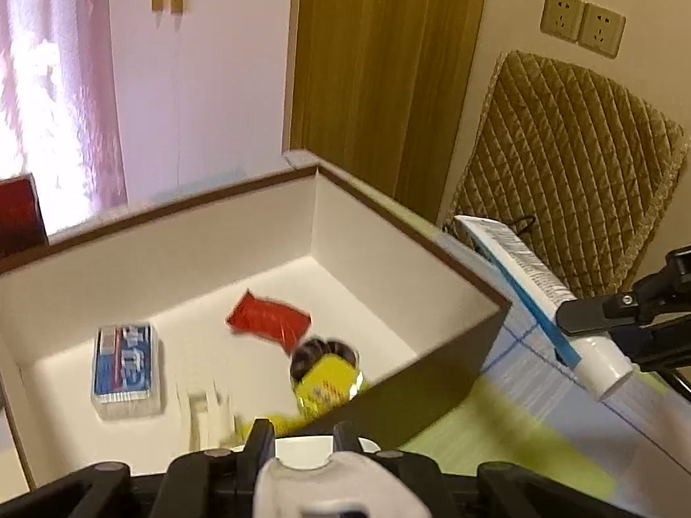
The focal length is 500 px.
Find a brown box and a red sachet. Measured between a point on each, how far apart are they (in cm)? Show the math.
Brown box: at (450, 380), depth ≈ 36.1 cm
Red sachet: at (268, 319), depth ≈ 45.1 cm
Offset in the image plane ≈ 15.1 cm
Depth offset = 45.1 − 36.1 = 9.0 cm
Distance = √(offset in the image plane² + depth offset²) = √(15.1² + 9.0²) = 17.6 cm
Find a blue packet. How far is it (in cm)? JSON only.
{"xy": [128, 370], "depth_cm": 38.1}
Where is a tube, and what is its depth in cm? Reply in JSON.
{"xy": [523, 273], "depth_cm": 27.4}
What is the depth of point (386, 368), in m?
0.445
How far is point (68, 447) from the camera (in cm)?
35.4
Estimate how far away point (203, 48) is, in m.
0.818
